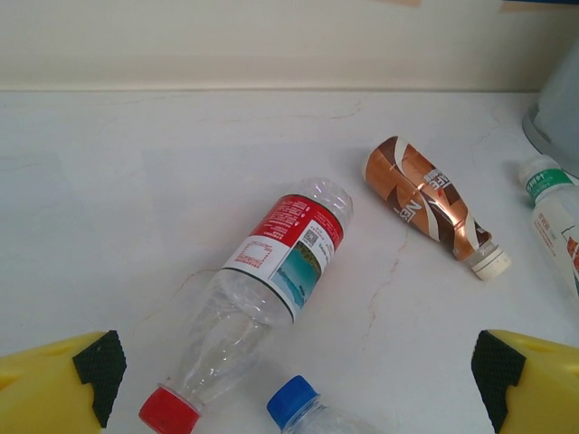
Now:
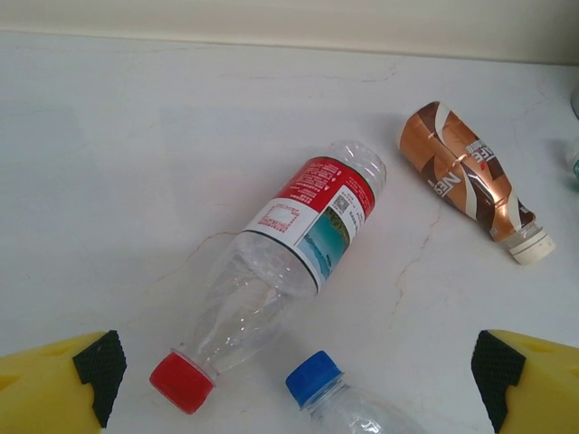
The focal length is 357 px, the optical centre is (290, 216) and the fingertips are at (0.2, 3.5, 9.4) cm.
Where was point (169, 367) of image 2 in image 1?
[157, 401]
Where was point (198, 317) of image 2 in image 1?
[183, 352]
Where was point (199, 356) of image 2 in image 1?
[185, 388]
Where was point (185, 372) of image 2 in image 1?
[172, 405]
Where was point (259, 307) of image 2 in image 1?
[239, 338]
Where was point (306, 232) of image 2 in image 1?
[278, 266]
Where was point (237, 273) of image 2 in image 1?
[217, 308]
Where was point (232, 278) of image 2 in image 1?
[213, 312]
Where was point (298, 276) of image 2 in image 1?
[274, 307]
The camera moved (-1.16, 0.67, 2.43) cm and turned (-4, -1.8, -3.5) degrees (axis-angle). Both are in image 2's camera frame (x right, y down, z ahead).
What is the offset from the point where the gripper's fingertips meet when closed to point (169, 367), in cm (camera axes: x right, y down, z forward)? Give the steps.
In image 1: (157, 401)
Lens distortion: small
Corrected for the turn = (157, 401) rotated by (4, 1.8, 3.5) degrees = (164, 361)
Parallax in y = 361 - 367 = -6 px, too small to triangulate
Depth ≈ 18.7 cm
Right of the camera = (x - centre x) × depth / focal length = (169 - 290) × 18.7 / 357 = -6.3 cm
Down from the camera = (y - centre y) × depth / focal length = (367 - 216) × 18.7 / 357 = 7.9 cm
Offset = (right, down, depth) - fingertips = (-6.3, 7.9, 18.7) - (0.2, 3.5, 9.4) = (-6.5, 4.4, 9.3) cm
Between the fingers? no
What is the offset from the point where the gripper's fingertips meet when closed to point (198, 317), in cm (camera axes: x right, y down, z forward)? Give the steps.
In image 1: (183, 352)
Lens distortion: small
Corrected for the turn = (183, 352) rotated by (4, 1.8, 3.5) degrees = (190, 317)
Parallax in x = 190 - 198 = -8 px, too small to triangulate
Depth ≈ 21.1 cm
Right of the camera = (x - centre x) × depth / focal length = (198 - 290) × 21.1 / 357 = -5.4 cm
Down from the camera = (y - centre y) × depth / focal length = (317 - 216) × 21.1 / 357 = 6.0 cm
Offset = (right, down, depth) - fingertips = (-5.4, 6.0, 21.1) - (0.2, 3.5, 9.4) = (-5.6, 2.5, 11.7) cm
Between the fingers? no
